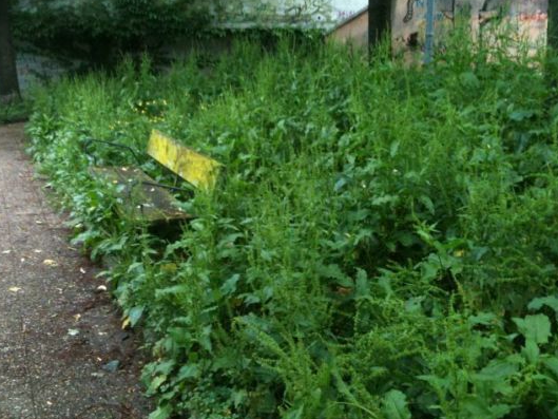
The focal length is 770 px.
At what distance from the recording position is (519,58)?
230 inches

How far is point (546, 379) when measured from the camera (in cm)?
242

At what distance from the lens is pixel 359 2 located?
18959 millimetres

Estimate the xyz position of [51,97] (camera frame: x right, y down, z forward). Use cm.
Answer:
(-342, -168, 1149)

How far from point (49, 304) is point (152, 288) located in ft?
3.43

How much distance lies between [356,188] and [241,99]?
295cm

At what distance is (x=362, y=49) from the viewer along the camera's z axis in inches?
326

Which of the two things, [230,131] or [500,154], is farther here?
[230,131]

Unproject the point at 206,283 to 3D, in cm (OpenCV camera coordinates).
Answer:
(-36, 37, 384)

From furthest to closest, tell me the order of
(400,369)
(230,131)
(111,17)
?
(111,17)
(230,131)
(400,369)

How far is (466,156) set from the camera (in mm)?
4249

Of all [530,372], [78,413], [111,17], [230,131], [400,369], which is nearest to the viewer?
[530,372]

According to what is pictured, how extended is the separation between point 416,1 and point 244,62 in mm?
6605

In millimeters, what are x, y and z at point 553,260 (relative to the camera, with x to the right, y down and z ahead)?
(1172, 216, 3290)

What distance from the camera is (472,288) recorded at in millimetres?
3185

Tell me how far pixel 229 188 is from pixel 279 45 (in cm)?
479

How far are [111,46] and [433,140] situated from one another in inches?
645

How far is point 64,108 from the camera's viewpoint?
32.0 ft

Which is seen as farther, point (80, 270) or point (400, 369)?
point (80, 270)

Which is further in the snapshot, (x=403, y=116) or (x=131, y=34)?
(x=131, y=34)

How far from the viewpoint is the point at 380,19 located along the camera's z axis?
9742 millimetres

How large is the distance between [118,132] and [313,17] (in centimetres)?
1215

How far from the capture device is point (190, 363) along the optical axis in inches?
144
